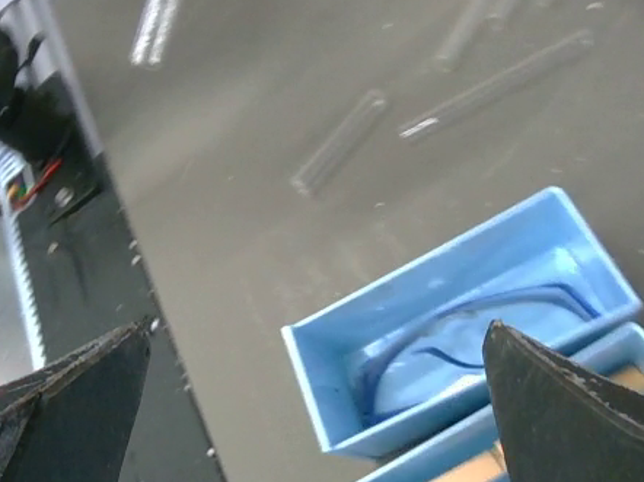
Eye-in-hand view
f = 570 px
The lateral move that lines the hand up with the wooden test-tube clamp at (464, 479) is 69 millimetres to the right.
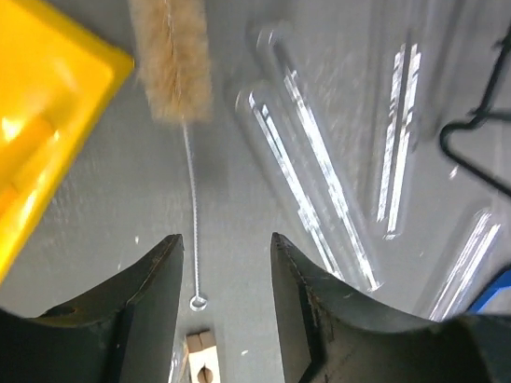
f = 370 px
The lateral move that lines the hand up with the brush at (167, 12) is 23 millimetres to the left.
